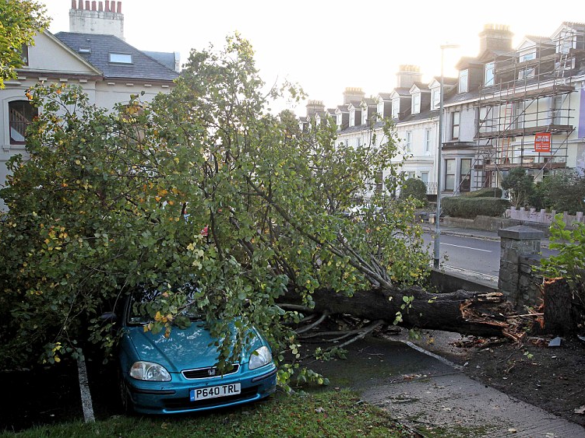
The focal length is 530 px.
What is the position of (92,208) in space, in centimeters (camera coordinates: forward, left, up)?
(744, 283, 15)

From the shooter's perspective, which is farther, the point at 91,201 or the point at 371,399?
the point at 91,201

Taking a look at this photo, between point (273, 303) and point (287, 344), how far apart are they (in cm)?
335

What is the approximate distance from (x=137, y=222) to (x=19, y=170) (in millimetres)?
3351

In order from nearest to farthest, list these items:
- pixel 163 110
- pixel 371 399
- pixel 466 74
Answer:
pixel 371 399 < pixel 163 110 < pixel 466 74

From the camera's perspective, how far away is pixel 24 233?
7.43 metres

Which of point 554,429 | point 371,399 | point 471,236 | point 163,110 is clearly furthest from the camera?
point 471,236

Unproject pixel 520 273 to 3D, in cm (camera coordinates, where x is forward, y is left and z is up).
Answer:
(890, -378, -90)

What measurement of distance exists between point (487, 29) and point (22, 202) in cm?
3840

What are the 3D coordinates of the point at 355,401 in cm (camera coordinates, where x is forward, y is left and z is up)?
(606, -72, -208)

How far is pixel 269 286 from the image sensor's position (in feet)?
18.5

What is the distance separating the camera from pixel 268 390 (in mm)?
5980

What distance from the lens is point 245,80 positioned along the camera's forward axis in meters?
7.14

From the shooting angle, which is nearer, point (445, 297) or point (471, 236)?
point (445, 297)

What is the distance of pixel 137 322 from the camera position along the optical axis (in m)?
6.67

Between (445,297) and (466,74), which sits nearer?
(445,297)

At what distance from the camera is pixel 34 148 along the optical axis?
26.2 feet

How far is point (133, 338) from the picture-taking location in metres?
6.26

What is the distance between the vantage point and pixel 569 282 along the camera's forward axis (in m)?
7.19

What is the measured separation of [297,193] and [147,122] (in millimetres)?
2328

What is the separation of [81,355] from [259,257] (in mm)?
2382

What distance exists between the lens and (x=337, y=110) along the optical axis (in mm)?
55559

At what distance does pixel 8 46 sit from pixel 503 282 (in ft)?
35.6
